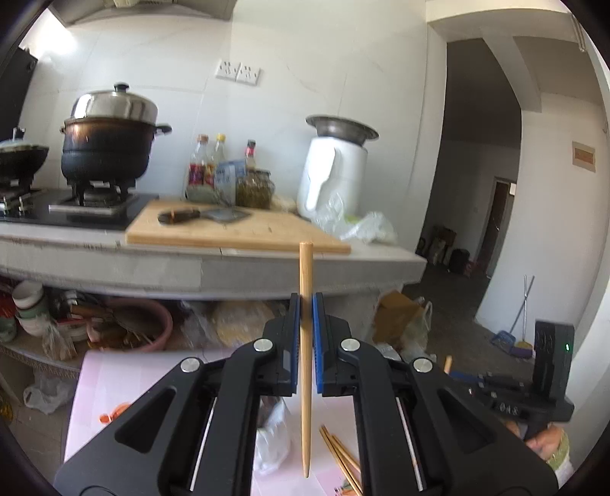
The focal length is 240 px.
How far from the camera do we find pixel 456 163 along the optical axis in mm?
3948

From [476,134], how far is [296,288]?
5075mm

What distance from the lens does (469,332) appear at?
1.761 metres

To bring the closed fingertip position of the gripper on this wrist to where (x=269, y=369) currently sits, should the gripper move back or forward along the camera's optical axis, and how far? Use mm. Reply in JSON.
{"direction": "back", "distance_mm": 60}

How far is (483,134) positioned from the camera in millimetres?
3296

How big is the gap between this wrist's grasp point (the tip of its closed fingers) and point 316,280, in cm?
33.7

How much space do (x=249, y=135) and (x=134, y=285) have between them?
726 millimetres

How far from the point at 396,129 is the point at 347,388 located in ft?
4.462

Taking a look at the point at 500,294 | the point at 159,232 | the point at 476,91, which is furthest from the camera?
the point at 476,91

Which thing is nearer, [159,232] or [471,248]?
[159,232]

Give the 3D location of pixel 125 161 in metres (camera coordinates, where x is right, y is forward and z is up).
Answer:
(-0.416, 0.395, 0.187)

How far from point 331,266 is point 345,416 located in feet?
1.107

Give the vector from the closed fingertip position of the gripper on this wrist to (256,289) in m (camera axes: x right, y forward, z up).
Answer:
(-0.090, 0.278, -0.048)

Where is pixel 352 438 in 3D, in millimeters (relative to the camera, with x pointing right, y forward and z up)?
(93, 342, -394)

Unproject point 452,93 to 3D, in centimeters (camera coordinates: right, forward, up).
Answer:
(245.3, 276.1, 250.8)

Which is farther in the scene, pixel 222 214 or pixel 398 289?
pixel 398 289

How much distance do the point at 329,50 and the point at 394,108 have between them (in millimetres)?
488

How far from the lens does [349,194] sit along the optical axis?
788 mm

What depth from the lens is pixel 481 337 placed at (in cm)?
168.2

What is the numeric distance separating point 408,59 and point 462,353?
2.184m

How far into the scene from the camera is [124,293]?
0.989ft

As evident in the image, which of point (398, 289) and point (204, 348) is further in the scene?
point (398, 289)

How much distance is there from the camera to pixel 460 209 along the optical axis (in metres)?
3.972

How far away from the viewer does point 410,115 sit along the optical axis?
115.1 cm

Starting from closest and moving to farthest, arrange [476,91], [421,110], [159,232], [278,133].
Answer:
1. [159,232]
2. [278,133]
3. [421,110]
4. [476,91]

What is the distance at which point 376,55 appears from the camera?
93.7 centimetres

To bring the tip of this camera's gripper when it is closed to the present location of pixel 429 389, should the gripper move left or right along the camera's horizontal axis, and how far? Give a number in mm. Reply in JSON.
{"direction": "right", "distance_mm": 36}
